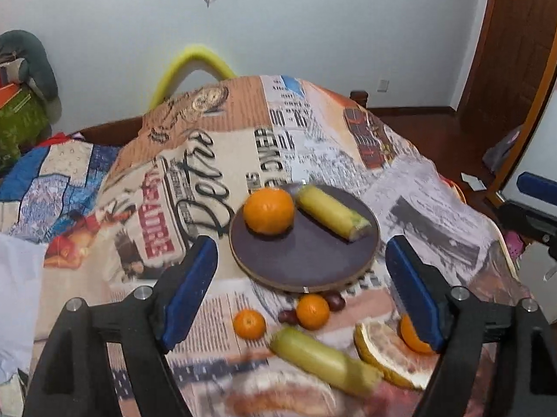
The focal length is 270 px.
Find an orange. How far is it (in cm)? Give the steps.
Location: (269, 207)
Edge pixels: (242, 211), (294, 211)
Size in the image = 294 − 242 = 52 px
True size ≈ 6.5 cm
Distance = focal length × true size ÷ size in the image = 270 × 6.5 ÷ 52 = 33.8 cm
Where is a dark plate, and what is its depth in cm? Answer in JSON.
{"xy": [305, 260], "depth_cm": 30.9}
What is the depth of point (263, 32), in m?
1.293
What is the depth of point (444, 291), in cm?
7.1
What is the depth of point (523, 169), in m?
1.021
